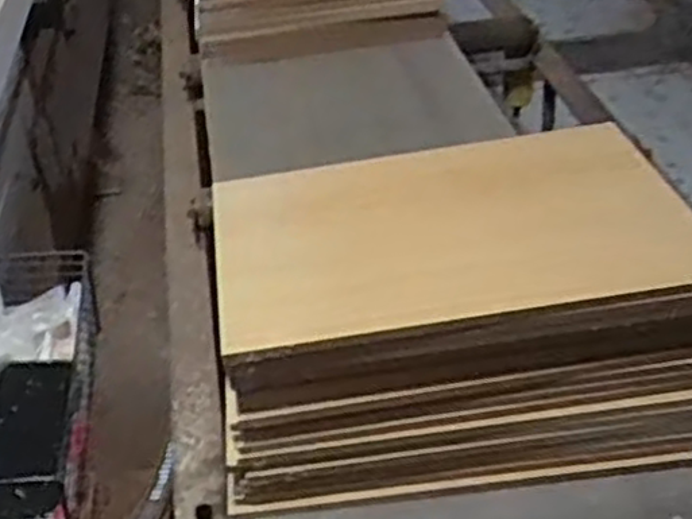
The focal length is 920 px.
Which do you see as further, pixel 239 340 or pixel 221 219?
pixel 221 219

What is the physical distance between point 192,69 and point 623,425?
1.024 meters

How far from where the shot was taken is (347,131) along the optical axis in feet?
4.168

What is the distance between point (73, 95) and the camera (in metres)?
1.993

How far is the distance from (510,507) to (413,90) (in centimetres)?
82.1

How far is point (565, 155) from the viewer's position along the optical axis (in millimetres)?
828

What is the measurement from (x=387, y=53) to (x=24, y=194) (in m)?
0.697

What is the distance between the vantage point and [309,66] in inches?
55.95

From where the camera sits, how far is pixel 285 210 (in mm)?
787

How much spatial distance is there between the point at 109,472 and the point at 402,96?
2.881ft

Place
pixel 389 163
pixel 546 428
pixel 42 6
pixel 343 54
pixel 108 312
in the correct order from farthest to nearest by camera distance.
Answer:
1. pixel 108 312
2. pixel 42 6
3. pixel 343 54
4. pixel 389 163
5. pixel 546 428

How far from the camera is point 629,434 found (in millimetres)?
746

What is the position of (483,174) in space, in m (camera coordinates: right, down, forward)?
(0.118, -0.074, 0.801)

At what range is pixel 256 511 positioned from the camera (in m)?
0.734

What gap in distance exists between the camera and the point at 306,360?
0.659 metres

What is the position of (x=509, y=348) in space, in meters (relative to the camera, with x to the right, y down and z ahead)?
(0.118, 0.064, 0.684)

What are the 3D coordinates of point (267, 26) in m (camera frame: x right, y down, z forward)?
(-0.125, -0.375, 1.452)

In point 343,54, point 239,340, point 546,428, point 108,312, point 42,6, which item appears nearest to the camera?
point 239,340

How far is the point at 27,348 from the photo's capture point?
78.3 cm

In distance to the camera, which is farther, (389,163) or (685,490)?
(389,163)

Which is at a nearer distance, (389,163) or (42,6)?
(389,163)

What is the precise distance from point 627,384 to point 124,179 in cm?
207.7

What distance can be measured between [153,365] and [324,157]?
0.891 metres
